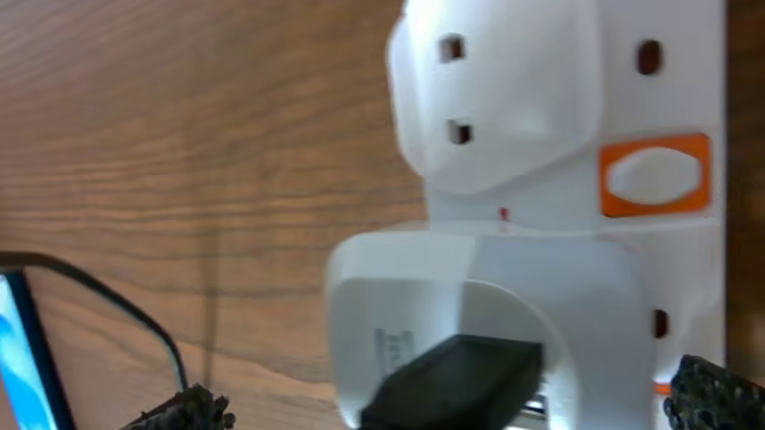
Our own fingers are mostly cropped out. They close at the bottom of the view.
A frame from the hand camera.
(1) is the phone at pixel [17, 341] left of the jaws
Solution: Yes.
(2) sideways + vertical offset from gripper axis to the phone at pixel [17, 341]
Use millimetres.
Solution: 279 millimetres left, then 115 millimetres down.
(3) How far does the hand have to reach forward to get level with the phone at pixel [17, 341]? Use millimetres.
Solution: 177 millimetres forward.
